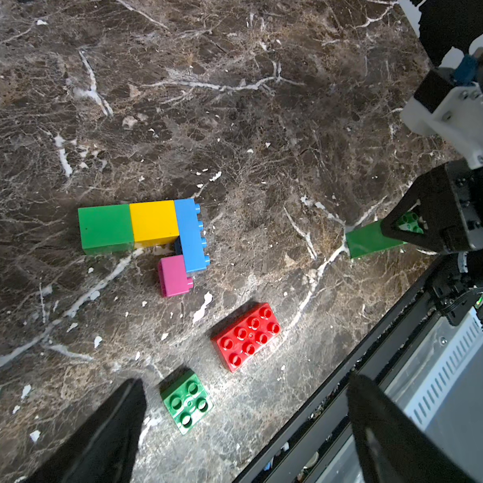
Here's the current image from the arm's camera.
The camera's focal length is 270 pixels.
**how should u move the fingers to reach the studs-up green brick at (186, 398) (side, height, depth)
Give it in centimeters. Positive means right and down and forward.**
-4.7, +12.9, +8.2

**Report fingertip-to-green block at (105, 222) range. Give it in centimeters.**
17.9

